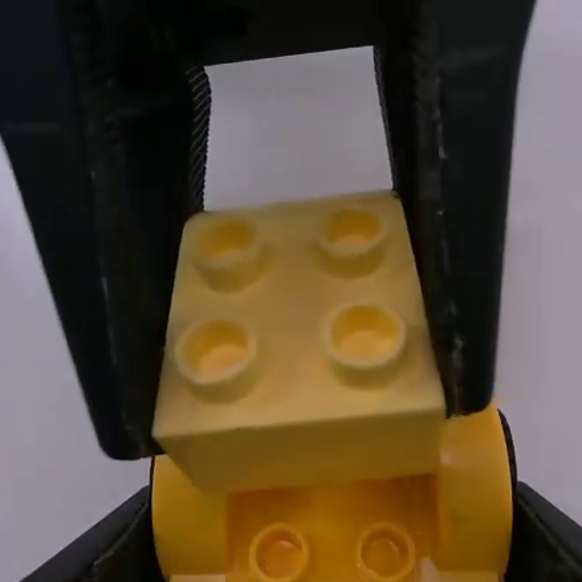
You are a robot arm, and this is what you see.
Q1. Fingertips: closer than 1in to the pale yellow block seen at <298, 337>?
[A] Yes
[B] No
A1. B

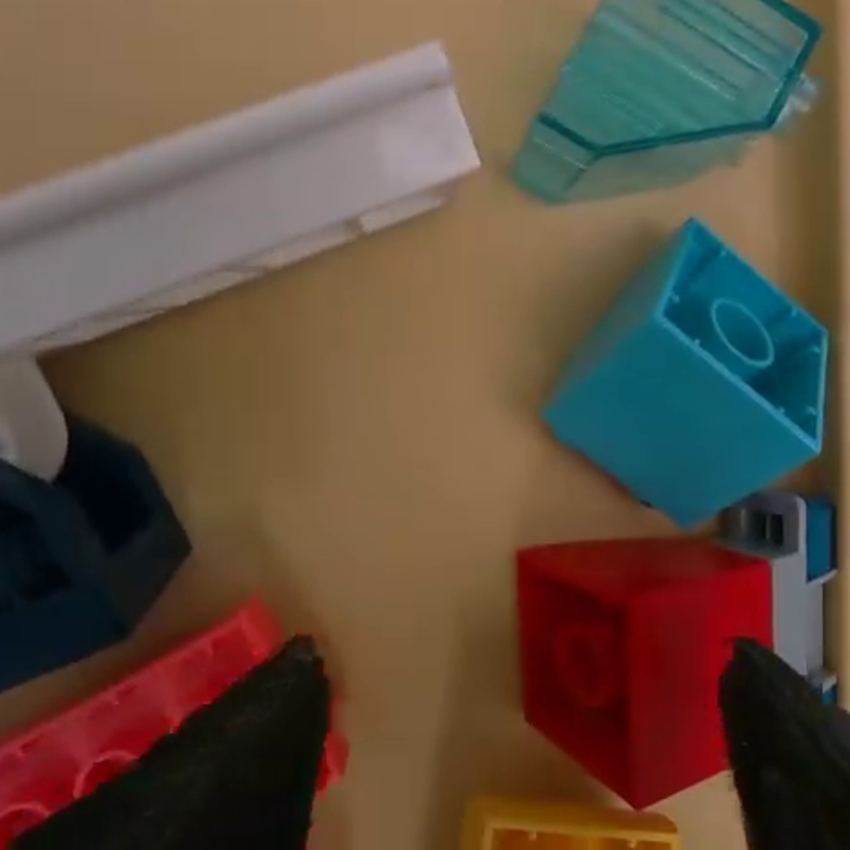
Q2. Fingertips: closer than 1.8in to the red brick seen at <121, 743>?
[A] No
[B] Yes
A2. A

